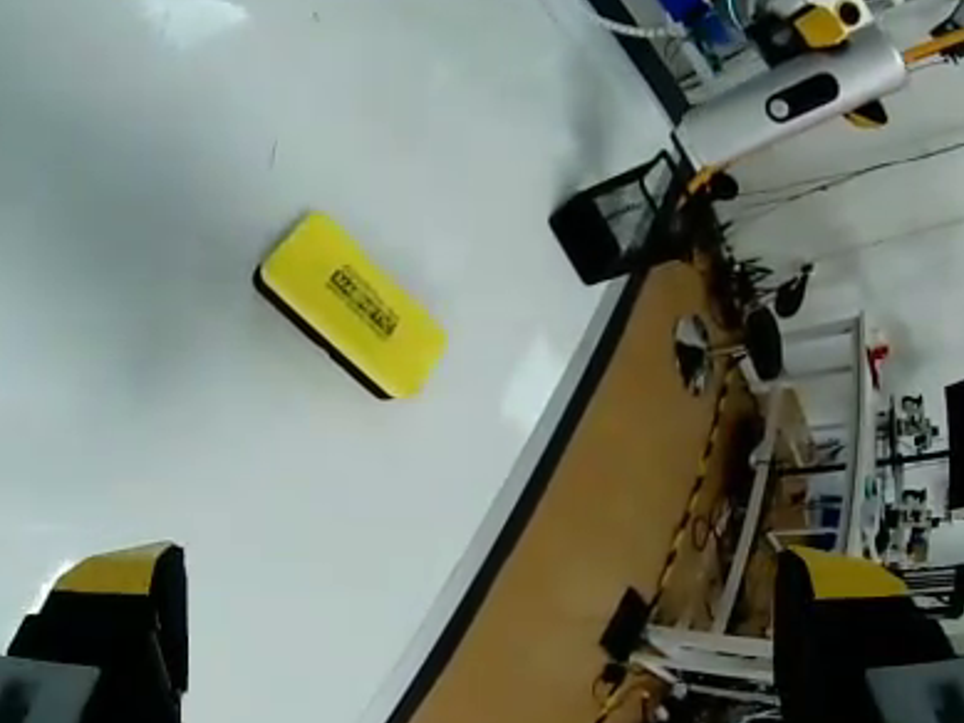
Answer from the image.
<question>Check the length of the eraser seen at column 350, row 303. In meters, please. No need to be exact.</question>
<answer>0.11 meters</answer>
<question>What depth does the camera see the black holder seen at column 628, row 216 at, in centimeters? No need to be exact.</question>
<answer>39 centimeters</answer>
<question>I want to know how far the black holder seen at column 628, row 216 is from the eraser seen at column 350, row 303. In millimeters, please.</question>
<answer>235 millimeters</answer>
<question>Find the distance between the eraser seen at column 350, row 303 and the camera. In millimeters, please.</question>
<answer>271 millimeters</answer>
